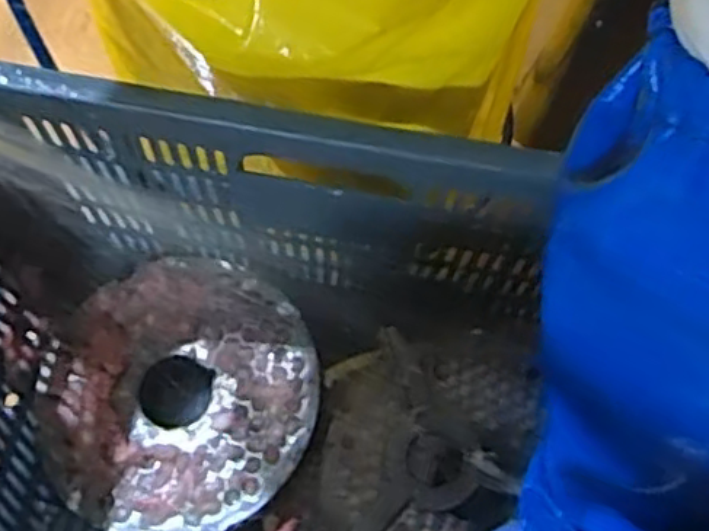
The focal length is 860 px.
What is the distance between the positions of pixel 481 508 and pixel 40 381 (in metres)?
0.341

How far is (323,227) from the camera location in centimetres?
60.7

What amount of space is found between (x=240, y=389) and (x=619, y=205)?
0.416 metres

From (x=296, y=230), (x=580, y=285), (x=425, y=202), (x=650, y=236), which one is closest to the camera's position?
(x=650, y=236)

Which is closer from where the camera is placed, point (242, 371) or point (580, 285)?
point (580, 285)

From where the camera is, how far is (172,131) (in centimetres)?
51.3

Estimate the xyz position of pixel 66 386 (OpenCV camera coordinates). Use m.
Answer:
(-0.216, 0.090, 0.649)

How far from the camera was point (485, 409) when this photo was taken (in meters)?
0.629

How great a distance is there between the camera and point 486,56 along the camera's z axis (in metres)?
0.553

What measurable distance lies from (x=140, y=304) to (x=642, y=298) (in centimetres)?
45.9

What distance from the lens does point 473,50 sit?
0.543 m

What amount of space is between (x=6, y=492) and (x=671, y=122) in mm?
585

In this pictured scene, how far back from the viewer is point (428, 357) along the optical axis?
2.128 ft

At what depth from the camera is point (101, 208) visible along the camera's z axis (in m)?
0.641

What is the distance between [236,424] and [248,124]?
0.237 meters

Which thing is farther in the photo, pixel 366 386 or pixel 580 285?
pixel 366 386

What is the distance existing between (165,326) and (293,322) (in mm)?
99

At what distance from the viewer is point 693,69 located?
0.749 ft

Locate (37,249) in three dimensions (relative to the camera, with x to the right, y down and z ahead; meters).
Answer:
(-0.253, -0.013, 0.690)

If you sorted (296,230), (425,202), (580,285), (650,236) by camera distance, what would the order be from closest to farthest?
1. (650,236)
2. (580,285)
3. (425,202)
4. (296,230)

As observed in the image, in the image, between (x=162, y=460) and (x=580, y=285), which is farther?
(x=162, y=460)

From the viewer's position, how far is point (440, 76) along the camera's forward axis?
0.557 meters

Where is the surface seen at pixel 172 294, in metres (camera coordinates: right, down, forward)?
(-0.141, 0.022, 0.669)
